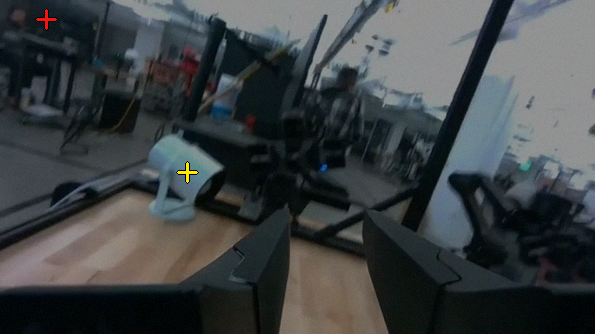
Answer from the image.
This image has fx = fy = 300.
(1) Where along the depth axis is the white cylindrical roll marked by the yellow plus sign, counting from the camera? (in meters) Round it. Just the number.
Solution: 0.7
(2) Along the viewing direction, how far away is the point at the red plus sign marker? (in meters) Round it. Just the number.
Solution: 3.1
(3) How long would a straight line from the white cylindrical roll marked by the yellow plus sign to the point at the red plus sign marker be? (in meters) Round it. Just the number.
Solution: 3.8
